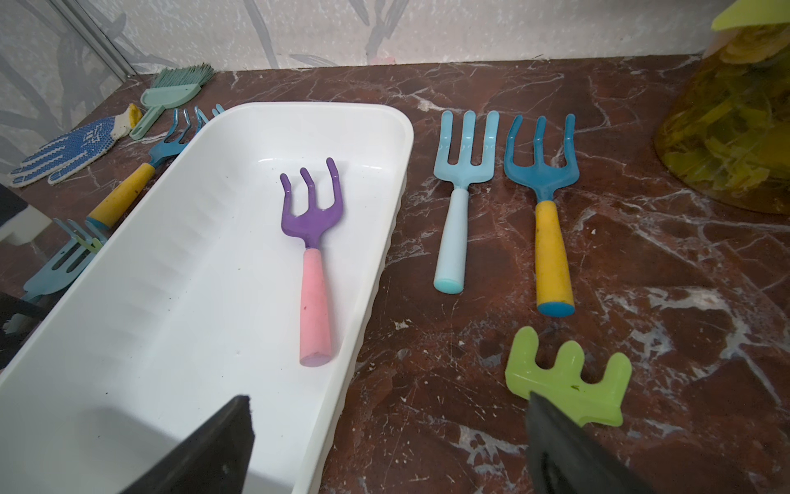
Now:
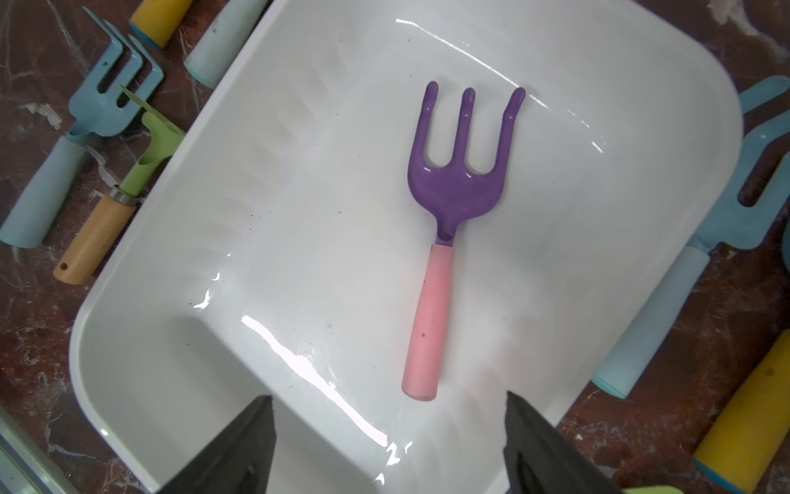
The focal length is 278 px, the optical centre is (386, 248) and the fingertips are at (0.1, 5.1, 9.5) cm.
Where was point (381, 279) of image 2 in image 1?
[276, 296]
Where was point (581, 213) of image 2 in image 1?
[391, 202]
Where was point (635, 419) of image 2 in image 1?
[491, 308]
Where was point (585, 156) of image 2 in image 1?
[384, 179]
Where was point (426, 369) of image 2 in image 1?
[314, 331]
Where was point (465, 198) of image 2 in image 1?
[321, 221]
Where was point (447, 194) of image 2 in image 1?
[309, 224]
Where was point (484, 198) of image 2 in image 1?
[332, 217]
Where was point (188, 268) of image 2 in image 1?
[104, 355]
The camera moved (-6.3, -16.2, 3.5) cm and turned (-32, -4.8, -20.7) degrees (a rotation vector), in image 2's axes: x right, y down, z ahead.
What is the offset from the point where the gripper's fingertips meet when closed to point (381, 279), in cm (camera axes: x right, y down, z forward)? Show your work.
Match in image 1: (276, 296)
Lens distortion: small
Without the rotation = (276, 296) rotated by (32, 4.8, 20.7) degrees = (312, 96)
Disparity in y = 96 - 279 = -183 px
Pixels from centre = 96 - 248 = -152 px
Depth = (focal length * move down - pixels from centre * move ahead) / disparity = (278 * (-16.2) - (-152) * 3.5) / (-183) = (-4503.6 - (-532)) / (-183) = -3971.6 / (-183) = 21.7 cm
Right of the camera: about -0.3 cm
Down from the camera: about 2.2 cm
From the fingertips = (right, down, depth) - fingertips = (-0.3, 2.2, 21.7) - (0.1, 5.1, 9.5) = (-0.4, -2.9, 12.2) cm
Between the fingers? no
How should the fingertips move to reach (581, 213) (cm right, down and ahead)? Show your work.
Match in image 1: (391, 202)
Lens distortion: small
Without the rotation = (391, 202) rotated by (32, 4.8, 20.7) degrees = (475, 18)
Disparity in y = 18 - 213 = -195 px
Pixels from centre = 18 - 248 = -230 px
Depth = (focal length * move down - pixels from centre * move ahead) / disparity = (278 * (-16.2) - (-230) * 3.5) / (-195) = (-4503.6 - (-805)) / (-195) = -3698.6 / (-195) = 19.0 cm
Right of the camera: about 13.4 cm
Down from the camera: about -2.2 cm
From the fingertips = (right, down, depth) - fingertips = (13.4, -2.2, 19.0) - (0.1, 5.1, 9.5) = (13.3, -7.3, 9.5) cm
Between the fingers? no
